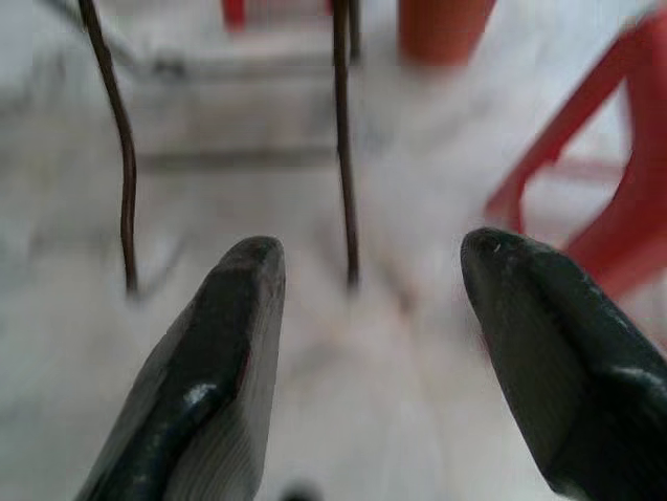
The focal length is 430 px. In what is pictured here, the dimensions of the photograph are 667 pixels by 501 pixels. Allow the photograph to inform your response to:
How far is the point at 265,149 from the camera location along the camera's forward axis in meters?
0.878

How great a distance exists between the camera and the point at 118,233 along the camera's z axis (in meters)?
0.842

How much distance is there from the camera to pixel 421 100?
0.900 m

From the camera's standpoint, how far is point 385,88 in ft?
3.017

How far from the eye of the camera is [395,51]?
3.145 feet

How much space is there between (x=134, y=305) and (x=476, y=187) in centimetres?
69.0

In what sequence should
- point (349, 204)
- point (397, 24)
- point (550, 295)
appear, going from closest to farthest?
point (550, 295), point (349, 204), point (397, 24)

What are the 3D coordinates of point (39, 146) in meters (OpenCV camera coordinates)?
(-0.651, -0.231, 0.935)

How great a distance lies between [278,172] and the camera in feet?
2.811

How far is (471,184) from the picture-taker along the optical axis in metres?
0.824

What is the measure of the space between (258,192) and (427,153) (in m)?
0.349

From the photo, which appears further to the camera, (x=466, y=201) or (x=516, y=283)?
(x=466, y=201)

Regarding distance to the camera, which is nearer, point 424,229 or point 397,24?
point 424,229

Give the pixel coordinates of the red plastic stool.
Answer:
(617,209)

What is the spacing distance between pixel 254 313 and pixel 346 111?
0.741 m

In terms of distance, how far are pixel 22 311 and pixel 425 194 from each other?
2.658ft

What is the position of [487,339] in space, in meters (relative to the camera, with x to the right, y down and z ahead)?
(0.032, 0.019, 0.090)

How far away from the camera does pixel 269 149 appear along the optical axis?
0.877 metres
